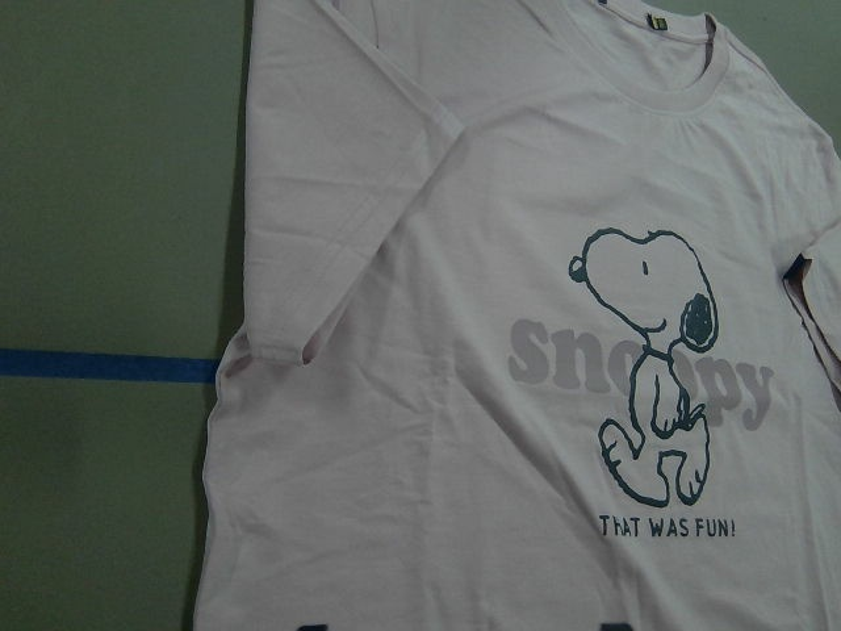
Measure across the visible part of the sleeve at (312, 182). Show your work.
Real span ≈ 9.1 cm
Opposite edges: (246, 181), (422, 184)
Apparent span = √((422 − 246)² + (184 − 181)²) = 176 px
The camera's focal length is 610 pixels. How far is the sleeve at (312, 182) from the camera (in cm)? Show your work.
Distance from the camera = focal length × real span / apparent span = 610 × 9.1 / 176 = 31.5 cm
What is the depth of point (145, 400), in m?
0.243
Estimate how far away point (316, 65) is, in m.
0.311
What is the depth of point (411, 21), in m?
0.346
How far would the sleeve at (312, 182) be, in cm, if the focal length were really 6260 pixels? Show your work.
Distance from the camera = focal length × real span / apparent span = 6260 × 9.1 / 176 = 323.7 cm
